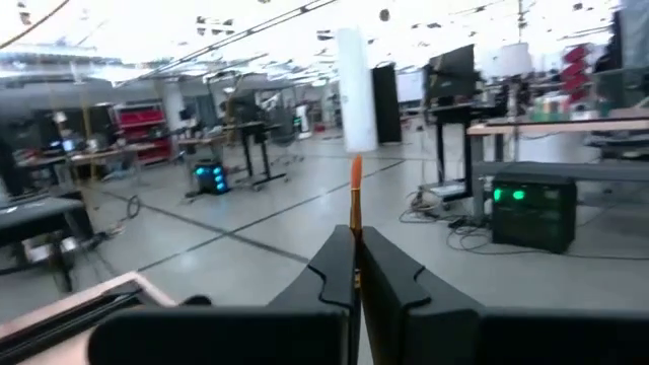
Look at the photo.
<question>I'd like the distance from the camera to the point at (x=135, y=80).
A: 30.71 m
B: 10.28 m
C: 5.95 m
D: 17.77 m</question>
<answer>C</answer>
<question>Depth estimate for the point at (x=126, y=59), please.
A: 3.16 m
B: 5.78 m
C: 1.73 m</question>
<answer>B</answer>
<question>nearer the camera? the point at (x=82, y=152) or the point at (x=599, y=220)
A: the point at (x=599, y=220)
B: the point at (x=82, y=152)</question>
<answer>A</answer>
